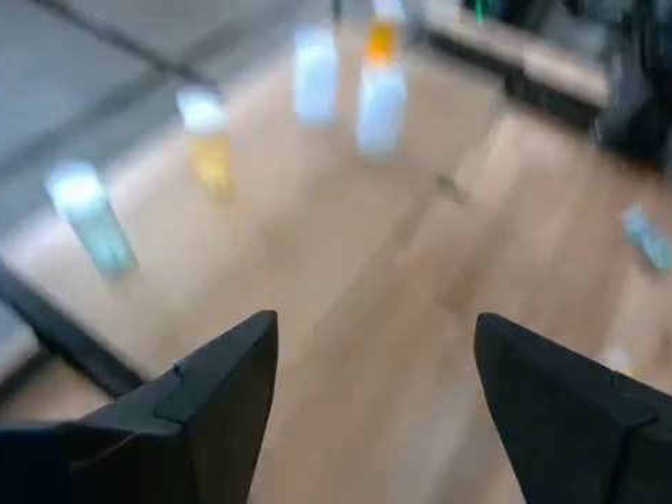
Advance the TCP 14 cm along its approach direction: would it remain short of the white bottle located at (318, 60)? yes
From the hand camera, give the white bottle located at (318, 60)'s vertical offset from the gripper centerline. up by 7.7 cm
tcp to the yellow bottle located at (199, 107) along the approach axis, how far 20.2 cm
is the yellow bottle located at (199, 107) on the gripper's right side no
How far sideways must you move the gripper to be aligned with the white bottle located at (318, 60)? left by 3.0 cm
